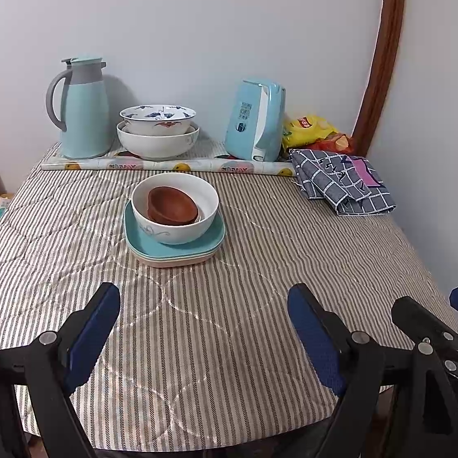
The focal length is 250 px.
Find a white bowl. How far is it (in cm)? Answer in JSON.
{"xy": [204, 195], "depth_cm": 37.3}
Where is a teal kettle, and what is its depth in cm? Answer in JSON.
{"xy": [83, 123], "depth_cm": 49.0}
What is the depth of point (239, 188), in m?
0.52
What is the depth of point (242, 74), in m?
0.60
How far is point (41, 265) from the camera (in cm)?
31.1
